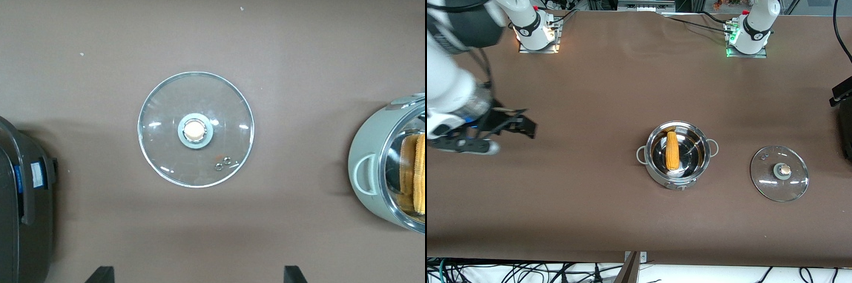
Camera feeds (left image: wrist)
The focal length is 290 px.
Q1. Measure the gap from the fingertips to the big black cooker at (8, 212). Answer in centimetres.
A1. 43.7

